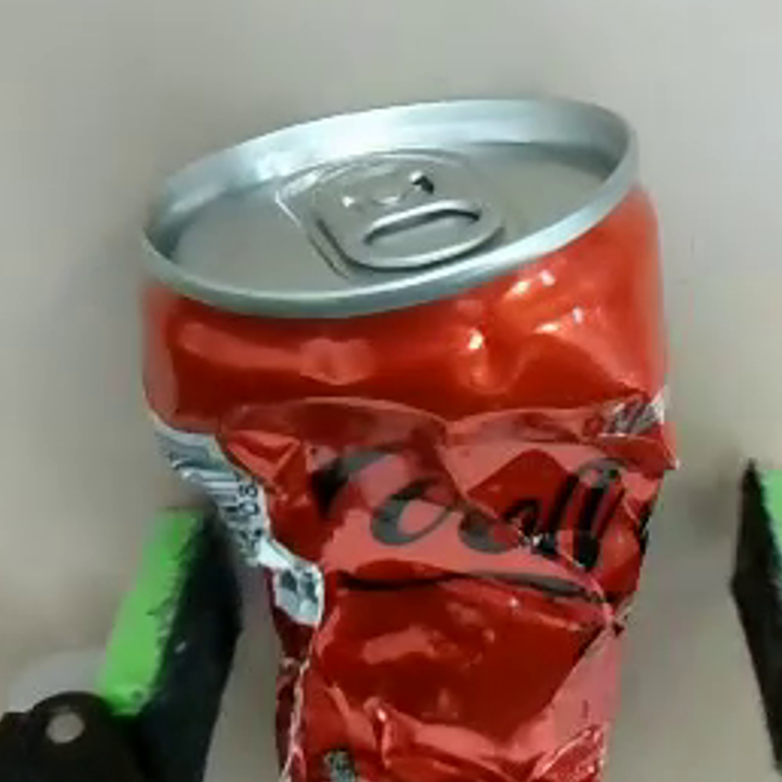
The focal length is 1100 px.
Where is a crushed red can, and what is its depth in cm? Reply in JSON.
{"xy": [410, 413], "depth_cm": 9.2}
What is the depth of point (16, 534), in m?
0.154
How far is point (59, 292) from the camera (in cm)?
14.2
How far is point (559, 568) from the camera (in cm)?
9.8
